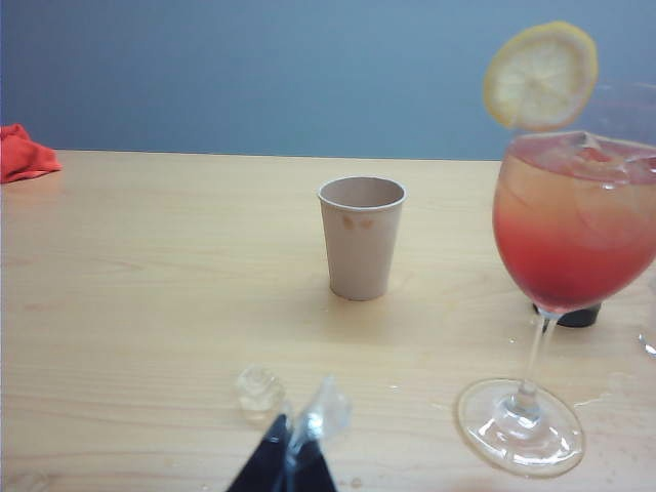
Input: Taking x to grow rightward, would the offset dx = x_object - x_centre for the orange cloth at pixel (26, 159) be negative or positive?
Output: Negative
Input: Pushing it away from the image centre, which direction does the orange cloth at pixel (26, 159) go: right or left?
Output: Left
